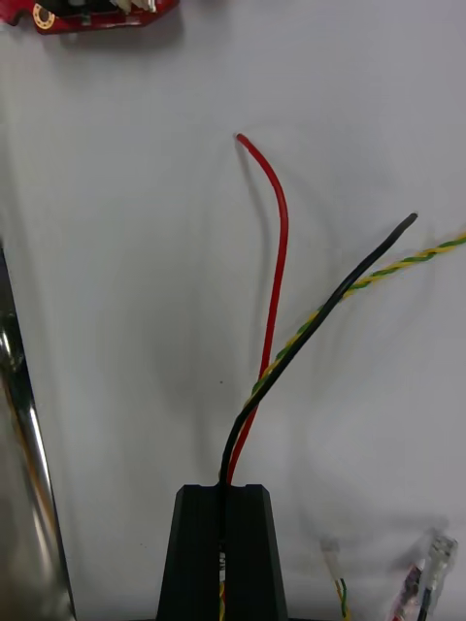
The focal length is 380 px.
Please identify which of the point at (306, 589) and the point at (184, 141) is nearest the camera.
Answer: the point at (184, 141)
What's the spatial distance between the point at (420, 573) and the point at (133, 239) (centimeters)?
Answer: 14.3 centimeters
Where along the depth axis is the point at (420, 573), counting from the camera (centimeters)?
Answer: 12.6 centimeters
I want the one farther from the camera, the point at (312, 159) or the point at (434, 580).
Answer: the point at (434, 580)
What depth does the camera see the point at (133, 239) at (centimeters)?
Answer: 11.0 centimeters
